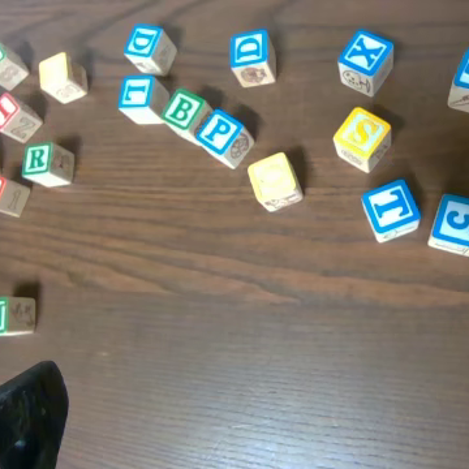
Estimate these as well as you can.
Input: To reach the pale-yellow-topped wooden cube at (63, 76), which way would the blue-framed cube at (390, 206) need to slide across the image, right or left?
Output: left
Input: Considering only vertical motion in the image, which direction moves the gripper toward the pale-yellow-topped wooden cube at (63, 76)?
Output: up
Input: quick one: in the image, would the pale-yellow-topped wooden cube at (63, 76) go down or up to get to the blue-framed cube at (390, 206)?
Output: down
